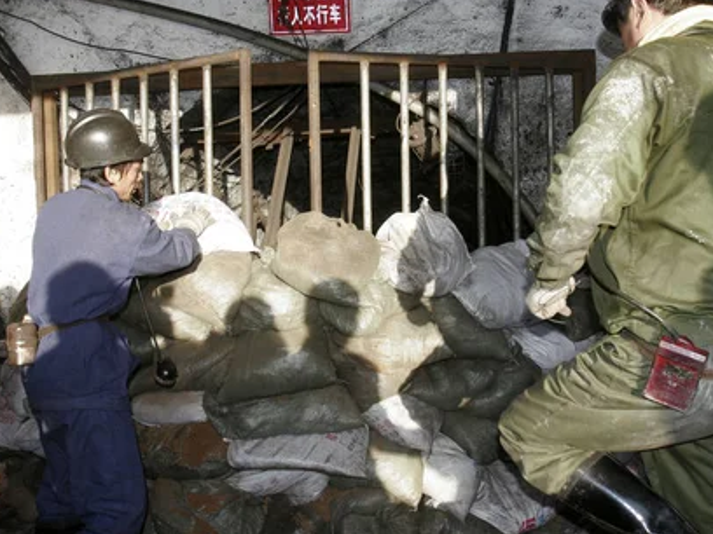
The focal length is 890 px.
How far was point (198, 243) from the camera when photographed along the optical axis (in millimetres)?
3850

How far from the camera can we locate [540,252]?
2812 millimetres

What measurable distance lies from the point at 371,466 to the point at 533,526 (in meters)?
0.75

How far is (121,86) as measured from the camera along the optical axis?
16.8ft

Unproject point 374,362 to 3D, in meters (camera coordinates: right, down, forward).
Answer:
(0.08, 0.40, 3.76)

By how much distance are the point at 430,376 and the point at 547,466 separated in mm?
920

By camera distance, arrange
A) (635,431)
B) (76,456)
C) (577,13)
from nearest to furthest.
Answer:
(635,431)
(76,456)
(577,13)

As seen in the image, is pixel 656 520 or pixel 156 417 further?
pixel 156 417

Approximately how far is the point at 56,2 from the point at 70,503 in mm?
3005

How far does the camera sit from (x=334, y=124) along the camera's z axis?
565 centimetres

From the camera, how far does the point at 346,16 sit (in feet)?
16.6

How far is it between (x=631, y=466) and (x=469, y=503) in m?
0.71

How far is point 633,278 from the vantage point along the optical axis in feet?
9.12

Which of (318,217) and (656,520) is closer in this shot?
(656,520)

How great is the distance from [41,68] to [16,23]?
0.28 meters

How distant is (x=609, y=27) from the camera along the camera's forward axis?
3.17m

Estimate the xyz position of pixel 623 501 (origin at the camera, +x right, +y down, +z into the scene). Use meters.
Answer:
(0.87, 0.77, 2.88)

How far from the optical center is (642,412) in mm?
2796

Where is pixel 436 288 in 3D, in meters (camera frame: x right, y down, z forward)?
(0.34, 0.09, 3.80)

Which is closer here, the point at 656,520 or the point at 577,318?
the point at 656,520

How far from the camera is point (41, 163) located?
4.92m

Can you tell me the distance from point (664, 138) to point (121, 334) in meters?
2.26

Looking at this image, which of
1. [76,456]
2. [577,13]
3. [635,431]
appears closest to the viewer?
[635,431]
